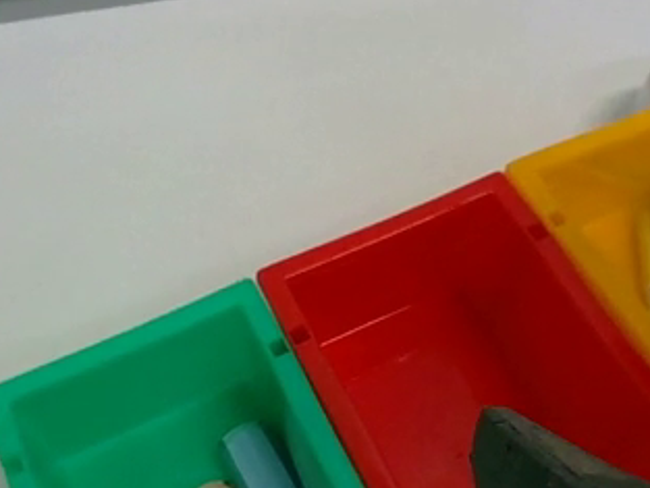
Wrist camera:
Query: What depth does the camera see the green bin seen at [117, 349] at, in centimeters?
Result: 32 cm
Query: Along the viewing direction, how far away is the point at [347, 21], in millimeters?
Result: 521 mm
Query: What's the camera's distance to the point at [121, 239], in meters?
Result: 0.43 m
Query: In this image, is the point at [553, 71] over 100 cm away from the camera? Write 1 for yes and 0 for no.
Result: 0
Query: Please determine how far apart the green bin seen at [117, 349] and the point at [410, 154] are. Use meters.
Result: 0.22 m
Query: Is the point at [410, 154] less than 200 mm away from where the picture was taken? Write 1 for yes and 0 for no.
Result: 0
